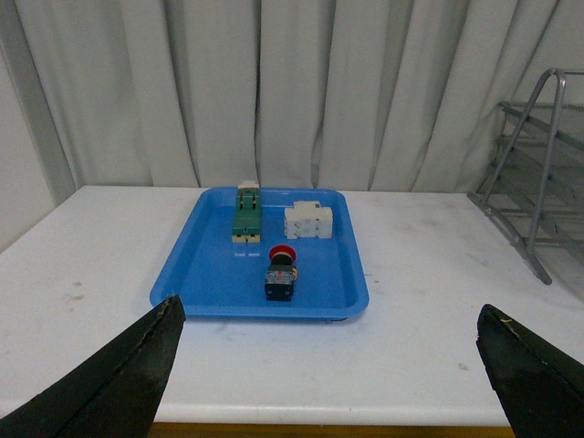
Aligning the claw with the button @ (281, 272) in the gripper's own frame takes 2.1cm left and 21.8cm down.
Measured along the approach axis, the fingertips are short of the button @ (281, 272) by 29.7cm.
